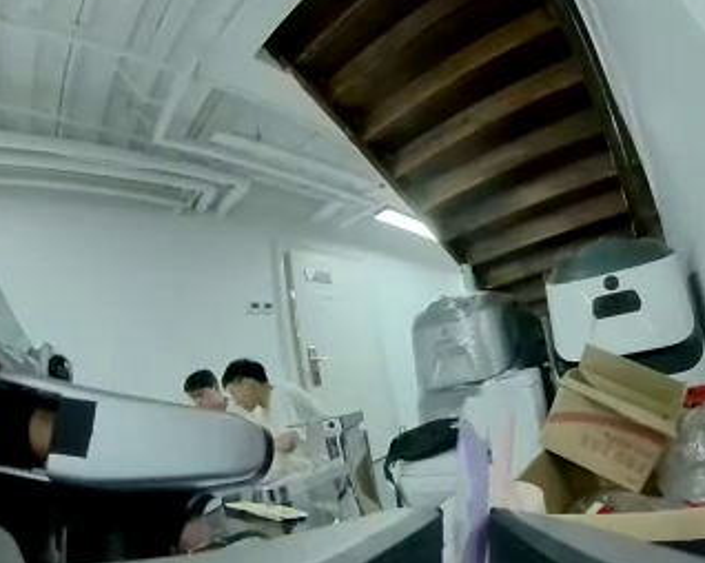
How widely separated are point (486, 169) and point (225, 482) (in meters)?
2.018

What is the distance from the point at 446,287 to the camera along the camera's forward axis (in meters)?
4.600

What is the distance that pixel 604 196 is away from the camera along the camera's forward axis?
5.463ft

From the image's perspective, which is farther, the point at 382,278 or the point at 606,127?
the point at 382,278

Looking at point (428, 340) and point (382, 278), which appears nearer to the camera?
point (428, 340)

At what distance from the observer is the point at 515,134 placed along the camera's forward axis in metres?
1.682

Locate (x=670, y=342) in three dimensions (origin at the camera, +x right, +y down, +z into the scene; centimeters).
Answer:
(97.8, 15.6, 72.3)

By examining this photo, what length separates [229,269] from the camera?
2.743m

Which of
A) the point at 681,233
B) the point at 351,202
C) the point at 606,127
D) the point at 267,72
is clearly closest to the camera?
the point at 681,233

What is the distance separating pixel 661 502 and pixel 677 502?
3.9 centimetres

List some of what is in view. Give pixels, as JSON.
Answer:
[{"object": "purple toothbrush", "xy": [473, 544]}]

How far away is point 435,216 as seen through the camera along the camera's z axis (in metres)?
2.263

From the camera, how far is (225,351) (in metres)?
2.483

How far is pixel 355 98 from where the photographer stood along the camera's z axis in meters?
1.849

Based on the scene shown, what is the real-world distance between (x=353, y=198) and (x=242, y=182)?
0.940m

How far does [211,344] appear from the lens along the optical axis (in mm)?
2441

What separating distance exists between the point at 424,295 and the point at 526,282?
1.998 metres

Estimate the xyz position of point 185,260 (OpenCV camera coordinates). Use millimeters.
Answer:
(-1226, -175, 2532)
